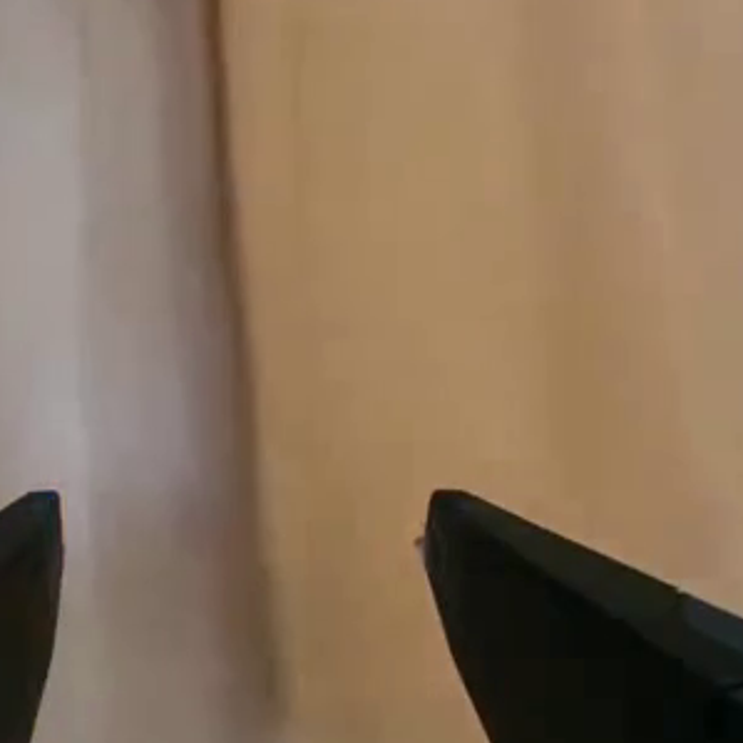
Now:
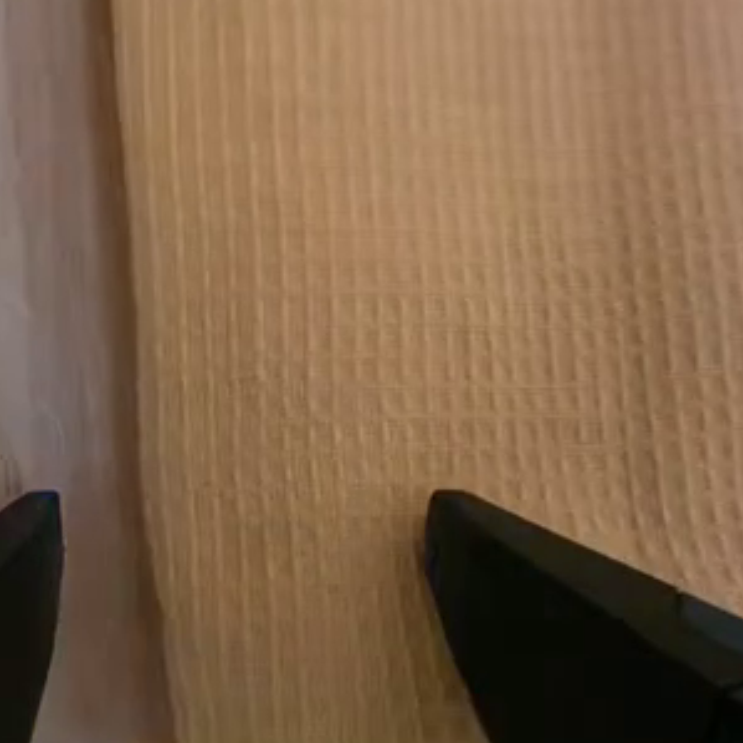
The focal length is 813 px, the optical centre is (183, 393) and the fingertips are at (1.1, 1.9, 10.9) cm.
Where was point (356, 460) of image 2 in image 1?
[385, 466]
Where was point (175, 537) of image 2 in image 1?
[277, 520]
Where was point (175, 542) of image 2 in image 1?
[277, 523]
